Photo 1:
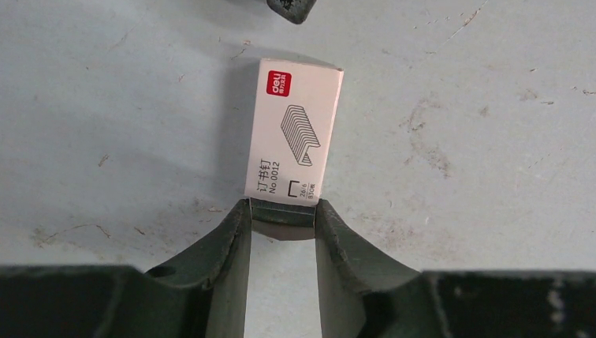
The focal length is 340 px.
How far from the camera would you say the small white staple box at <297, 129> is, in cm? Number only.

12.6

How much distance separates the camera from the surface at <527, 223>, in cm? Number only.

15.1

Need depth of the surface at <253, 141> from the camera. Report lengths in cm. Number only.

12.9

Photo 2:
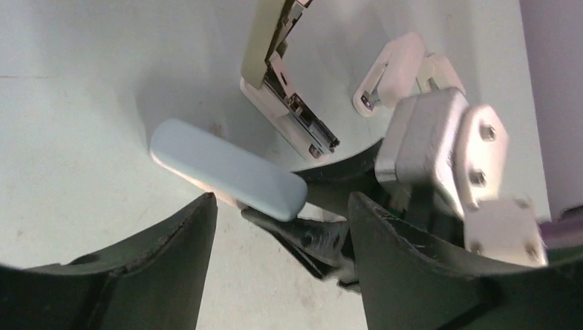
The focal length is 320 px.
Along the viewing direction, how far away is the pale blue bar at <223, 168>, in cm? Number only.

20.2

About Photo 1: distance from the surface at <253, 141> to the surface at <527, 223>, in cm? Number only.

12.5

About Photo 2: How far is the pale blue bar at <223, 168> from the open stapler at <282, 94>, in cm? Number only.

8.5

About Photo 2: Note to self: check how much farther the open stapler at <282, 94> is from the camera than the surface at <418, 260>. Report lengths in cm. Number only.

17.9

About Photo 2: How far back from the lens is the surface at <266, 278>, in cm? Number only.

26.7

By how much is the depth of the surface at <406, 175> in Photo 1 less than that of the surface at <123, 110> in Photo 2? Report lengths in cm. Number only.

6.9

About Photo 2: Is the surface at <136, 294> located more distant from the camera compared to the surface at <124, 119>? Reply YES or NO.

NO

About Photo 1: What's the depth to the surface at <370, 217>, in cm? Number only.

15.3

